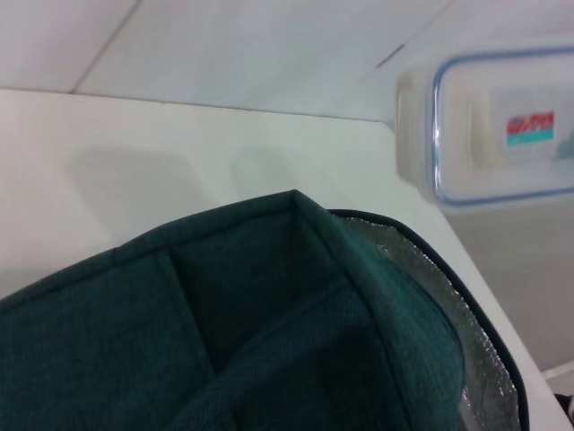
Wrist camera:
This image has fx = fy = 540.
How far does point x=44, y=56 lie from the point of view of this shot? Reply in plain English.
The estimated depth of point x=44, y=56 from the camera is 40.0 cm.

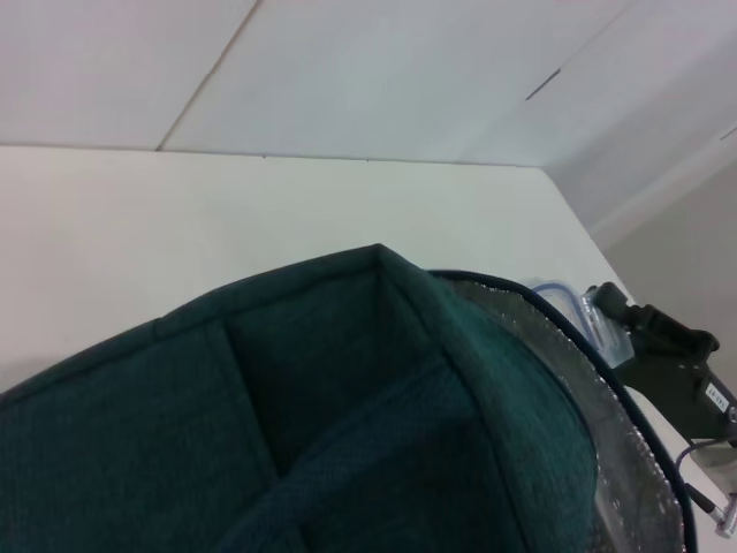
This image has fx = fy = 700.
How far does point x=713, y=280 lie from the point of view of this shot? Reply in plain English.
The estimated depth of point x=713, y=280 from the camera is 155.9 cm.

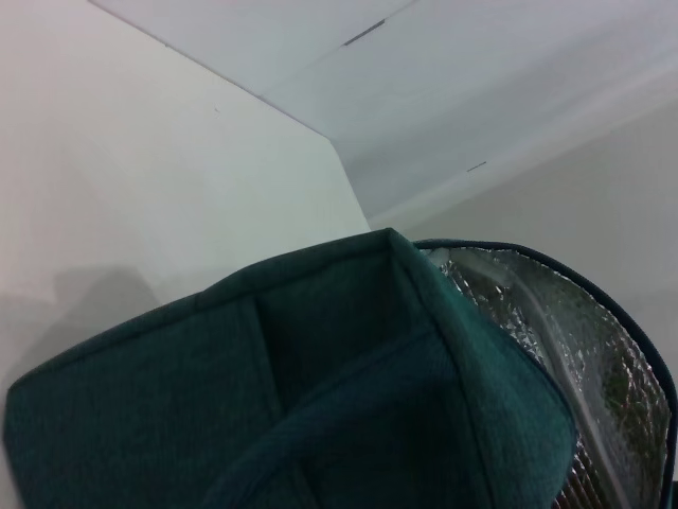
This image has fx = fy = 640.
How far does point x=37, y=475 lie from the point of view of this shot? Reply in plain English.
The estimated depth of point x=37, y=475 from the camera is 22.8 cm.

